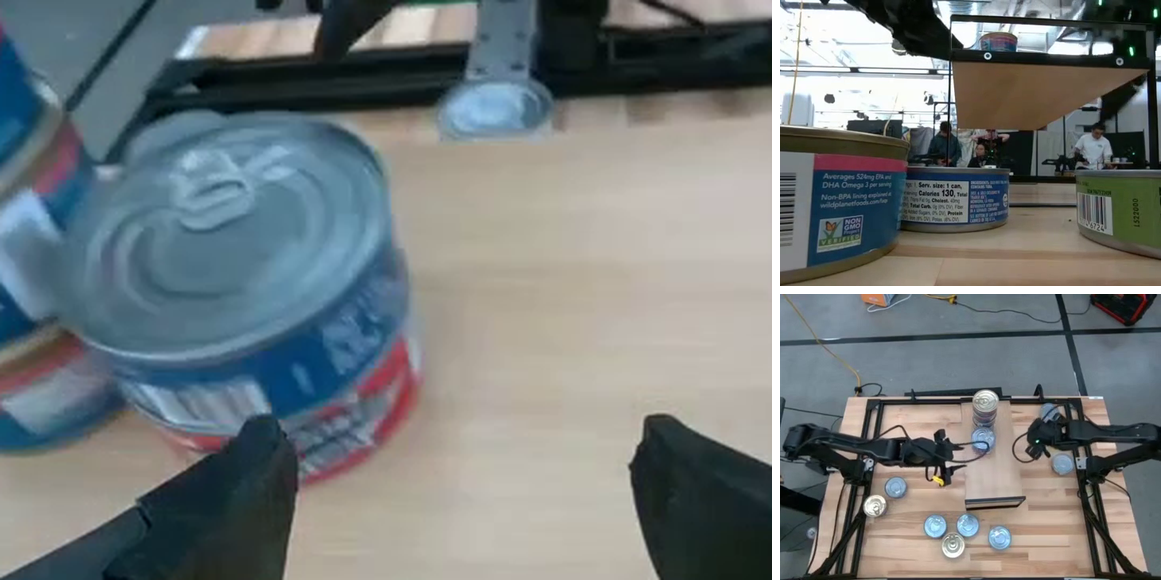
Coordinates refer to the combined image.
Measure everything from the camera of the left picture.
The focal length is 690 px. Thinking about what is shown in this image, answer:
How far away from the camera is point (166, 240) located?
167 millimetres

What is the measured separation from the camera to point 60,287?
0.16m

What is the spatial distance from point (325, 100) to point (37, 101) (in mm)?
390

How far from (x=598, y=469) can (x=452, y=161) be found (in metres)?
0.14

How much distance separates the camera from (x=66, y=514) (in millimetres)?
187

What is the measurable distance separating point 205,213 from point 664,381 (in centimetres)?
12.8

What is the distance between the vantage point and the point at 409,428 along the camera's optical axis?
7.44 inches

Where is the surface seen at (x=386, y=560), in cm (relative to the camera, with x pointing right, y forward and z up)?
(0.0, 16.4, -6.5)

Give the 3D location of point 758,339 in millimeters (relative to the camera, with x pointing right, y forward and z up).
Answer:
(104, 191, -14)

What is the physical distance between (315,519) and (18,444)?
92mm

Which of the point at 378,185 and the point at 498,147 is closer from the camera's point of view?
the point at 378,185

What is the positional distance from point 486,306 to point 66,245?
120 mm

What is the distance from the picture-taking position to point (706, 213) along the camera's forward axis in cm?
22.9

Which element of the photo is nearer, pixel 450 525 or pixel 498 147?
pixel 450 525

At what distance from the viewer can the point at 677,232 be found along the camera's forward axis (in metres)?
0.23

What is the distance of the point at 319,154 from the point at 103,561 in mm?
129

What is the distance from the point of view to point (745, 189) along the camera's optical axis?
234mm

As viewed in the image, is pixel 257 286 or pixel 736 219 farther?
pixel 736 219

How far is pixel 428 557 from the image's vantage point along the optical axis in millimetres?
163

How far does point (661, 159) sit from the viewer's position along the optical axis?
0.829 feet

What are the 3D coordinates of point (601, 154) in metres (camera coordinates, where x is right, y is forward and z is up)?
(0.081, 0.260, 0.050)
